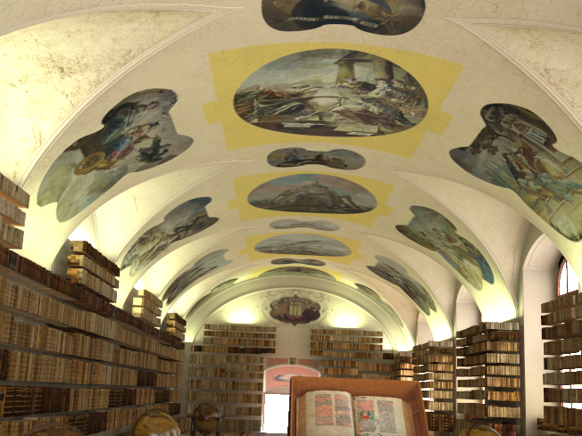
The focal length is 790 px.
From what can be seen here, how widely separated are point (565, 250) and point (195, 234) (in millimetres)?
12208

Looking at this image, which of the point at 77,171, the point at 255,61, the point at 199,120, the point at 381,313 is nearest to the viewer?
the point at 255,61

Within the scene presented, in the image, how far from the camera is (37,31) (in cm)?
1149

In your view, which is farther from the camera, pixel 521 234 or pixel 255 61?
pixel 521 234

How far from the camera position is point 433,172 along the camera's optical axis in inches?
730

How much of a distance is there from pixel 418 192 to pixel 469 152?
157 inches

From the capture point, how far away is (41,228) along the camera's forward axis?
1504 centimetres

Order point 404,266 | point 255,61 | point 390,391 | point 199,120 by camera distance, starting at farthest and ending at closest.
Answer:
1. point 404,266
2. point 199,120
3. point 255,61
4. point 390,391

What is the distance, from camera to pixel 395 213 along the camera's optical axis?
2313cm

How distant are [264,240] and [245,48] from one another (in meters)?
17.0

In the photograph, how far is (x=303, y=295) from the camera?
126 ft

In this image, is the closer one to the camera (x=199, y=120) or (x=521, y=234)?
(x=199, y=120)

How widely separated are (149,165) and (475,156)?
691 centimetres

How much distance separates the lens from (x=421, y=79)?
14030 mm

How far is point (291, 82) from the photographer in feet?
48.4

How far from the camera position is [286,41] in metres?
13.0

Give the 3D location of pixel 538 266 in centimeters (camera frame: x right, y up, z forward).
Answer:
(653, -127, 2082)

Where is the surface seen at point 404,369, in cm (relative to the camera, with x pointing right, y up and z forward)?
(538, -717, 3731)

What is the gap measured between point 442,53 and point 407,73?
1.15 meters

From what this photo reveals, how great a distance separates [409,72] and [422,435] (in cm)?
820

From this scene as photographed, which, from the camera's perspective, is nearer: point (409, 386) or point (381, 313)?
point (409, 386)

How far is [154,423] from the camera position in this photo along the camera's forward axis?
45.4 ft

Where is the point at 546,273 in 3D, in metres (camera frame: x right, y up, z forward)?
(6.76, -1.46, 20.88)
